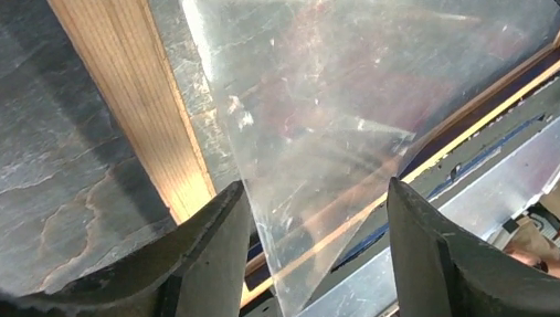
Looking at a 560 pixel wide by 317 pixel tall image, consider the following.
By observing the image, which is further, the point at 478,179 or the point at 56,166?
the point at 478,179

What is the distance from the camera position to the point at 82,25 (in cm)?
9.2

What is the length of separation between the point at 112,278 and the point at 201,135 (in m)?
0.125

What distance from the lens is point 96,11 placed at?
0.092 m

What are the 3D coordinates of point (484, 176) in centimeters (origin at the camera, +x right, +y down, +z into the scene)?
(23.7, 2.1, 53.6)

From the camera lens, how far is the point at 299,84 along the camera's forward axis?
21.5 centimetres

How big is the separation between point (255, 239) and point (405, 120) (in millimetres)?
124

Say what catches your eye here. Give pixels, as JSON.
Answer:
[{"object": "clear pane", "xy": [347, 30]}]

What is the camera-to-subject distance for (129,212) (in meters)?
0.210

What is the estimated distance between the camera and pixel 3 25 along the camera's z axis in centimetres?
12.6

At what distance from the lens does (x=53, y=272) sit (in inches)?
8.21

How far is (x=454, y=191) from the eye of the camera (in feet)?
1.651

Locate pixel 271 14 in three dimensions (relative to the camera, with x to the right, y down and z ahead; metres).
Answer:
(-0.003, -0.053, 0.175)

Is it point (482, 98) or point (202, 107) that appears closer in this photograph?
point (202, 107)

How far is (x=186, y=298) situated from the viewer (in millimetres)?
78

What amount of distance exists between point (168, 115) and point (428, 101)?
0.737ft

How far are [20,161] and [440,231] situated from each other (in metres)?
0.131

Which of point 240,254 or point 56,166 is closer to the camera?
point 240,254
